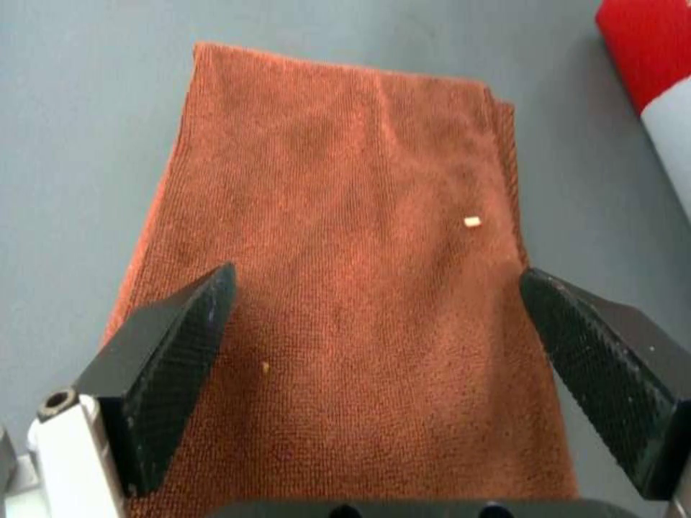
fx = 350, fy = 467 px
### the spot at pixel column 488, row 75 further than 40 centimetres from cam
no

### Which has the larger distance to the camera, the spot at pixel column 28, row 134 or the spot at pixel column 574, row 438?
the spot at pixel column 28, row 134

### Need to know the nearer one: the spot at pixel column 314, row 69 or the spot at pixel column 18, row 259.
the spot at pixel column 18, row 259

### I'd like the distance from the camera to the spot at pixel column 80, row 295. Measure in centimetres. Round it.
roughly 12 centimetres

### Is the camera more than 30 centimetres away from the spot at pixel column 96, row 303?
no

